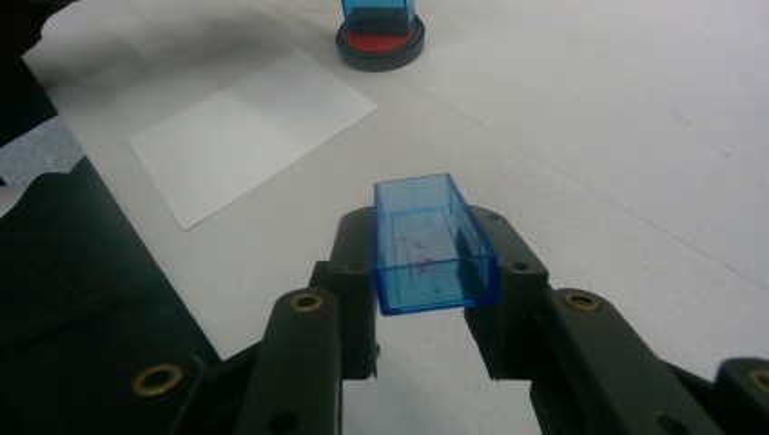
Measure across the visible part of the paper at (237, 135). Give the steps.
Real span: about 14.5 cm
Opposite edges: (156, 185), (334, 77)
Span in the image = sqrt((334 - 156)^2 + (185 - 77)^2) = 208 px
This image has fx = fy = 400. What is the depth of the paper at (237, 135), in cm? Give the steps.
Distance from the camera = focal length * real span / span in the image = 400 * 14.5 / 208 = 27.9 cm
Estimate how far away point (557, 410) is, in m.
0.067
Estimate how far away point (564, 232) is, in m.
0.205
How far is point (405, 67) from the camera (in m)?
0.295
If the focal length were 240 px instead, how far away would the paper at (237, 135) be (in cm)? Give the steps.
Distance from the camera = focal length * real span / span in the image = 240 * 14.5 / 208 = 16.7 cm
